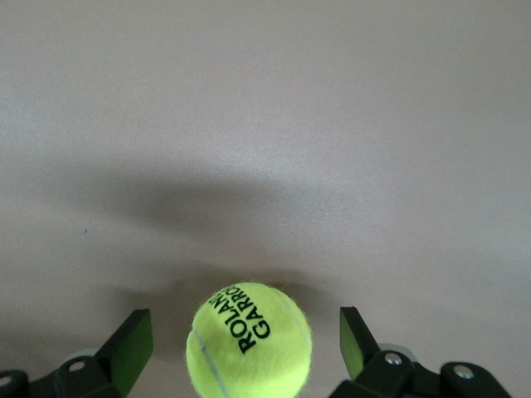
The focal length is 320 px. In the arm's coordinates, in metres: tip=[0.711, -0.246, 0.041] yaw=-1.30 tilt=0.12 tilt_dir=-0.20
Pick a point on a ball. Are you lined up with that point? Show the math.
Ball: pixel (250, 337)
Spot straight below the gripper: (246, 317)
Gap right in the picture ≈ 0.002 m
Gap up in the picture ≈ -0.004 m
Picture right, in the arm's axes = (cos(yaw), sin(yaw)) = (cos(-1.30), sin(-1.30)) = (0.267, -0.964)
Picture up, in the arm's axes = (-sin(yaw), cos(yaw)) = (0.964, 0.267)
Move = gap right × picture right + gap up × picture up = 0.002 × (0.267, -0.964) + (-0.004) × (0.964, 0.267) = (-0.003, -0.003) m
New position = tip + move = (0.711, -0.246) + (-0.003, -0.003) = (0.708, -0.249) m
Length of the move = √((-0.003)² + (-0.003)²) = 0.004 m
Lined up (within 0.02 m)? 0.004 < 0.02, so yes
